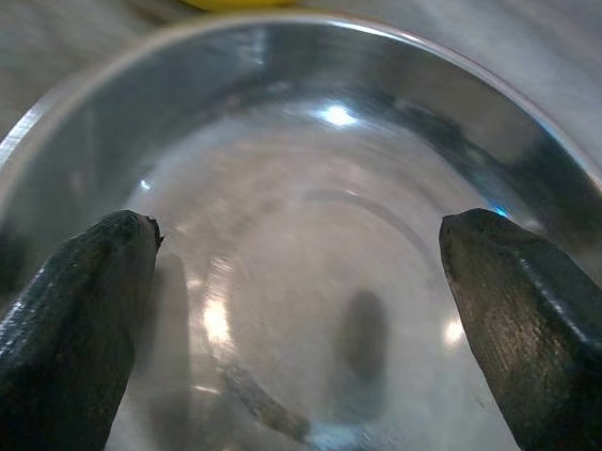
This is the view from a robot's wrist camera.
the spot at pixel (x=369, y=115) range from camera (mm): 151
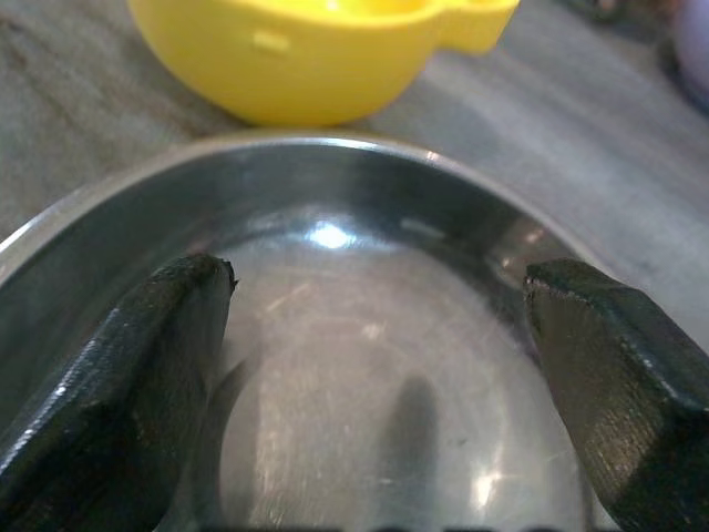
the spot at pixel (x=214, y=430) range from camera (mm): 102
